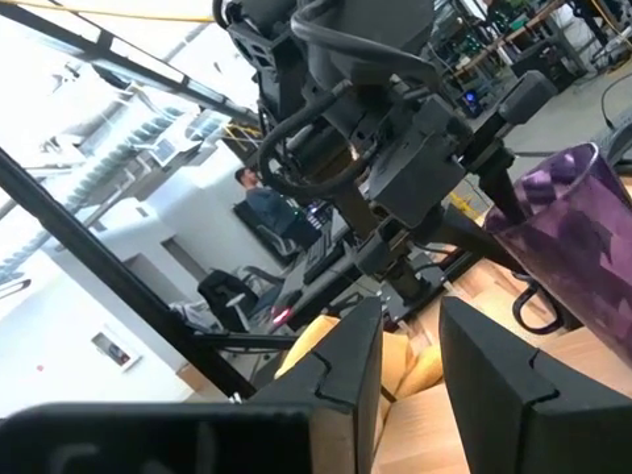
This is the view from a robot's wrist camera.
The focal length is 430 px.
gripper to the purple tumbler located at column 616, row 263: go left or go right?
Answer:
Right.
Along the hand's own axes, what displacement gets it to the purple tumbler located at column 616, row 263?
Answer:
Right: 144 mm / down: 54 mm / forward: 152 mm.
